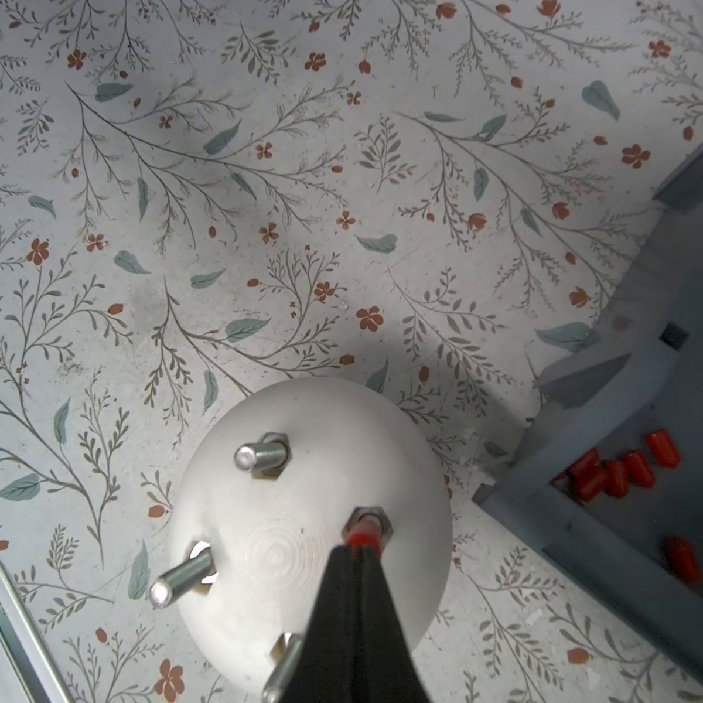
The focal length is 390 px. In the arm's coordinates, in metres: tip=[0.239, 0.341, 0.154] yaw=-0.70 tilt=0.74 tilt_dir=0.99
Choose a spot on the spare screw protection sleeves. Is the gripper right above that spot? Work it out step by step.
Spare screw protection sleeves: at (616, 478)
Going straight down, the gripper lands at: (385, 508)
Offset right in the picture ≈ 0.124 m
Offset up in the picture ≈ 0.018 m
Picture right, in the arm's axes = (cos(yaw), sin(yaw)) = (cos(-0.70), sin(-0.70)) = (0.765, -0.644)
Picture up, in the arm's axes = (-sin(yaw), cos(yaw)) = (0.644, 0.765)
Move = offset right × picture right + offset up × picture up = 0.124 × (0.765, -0.644) + 0.018 × (0.644, 0.765) = (0.106, -0.066) m
Target = tip + move = (0.239, 0.341) + (0.106, -0.066) = (0.345, 0.275) m
Distance to move = √(0.106² + (-0.066)²) = 0.125 m
Lined up (within 0.02 m)? 0.125 ≥ 0.02, so no
